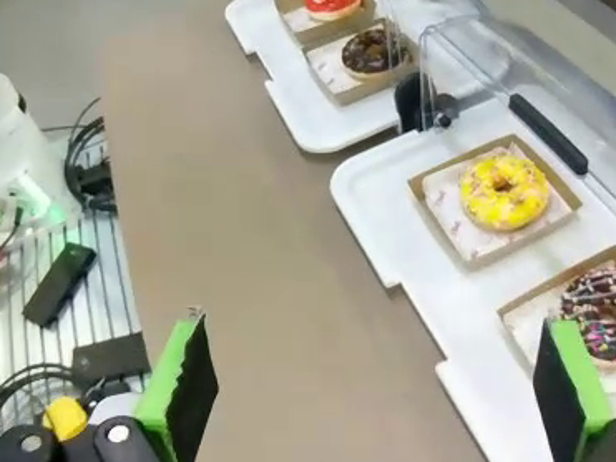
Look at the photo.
For the yellow sprinkled donut at [505, 186] to be kept by the crop, which half of the frame should be trimmed off, left or right?
left
In photo terms, if a rope tied to the yellow sprinkled donut at [505, 186] is pulled rightwards, does the yellow sprinkled donut at [505, 186] move away from the centre or toward the centre?
away from the centre
To centre the white plastic display tray at [484, 376] in the shot, which way should the camera pan, right or left?
right
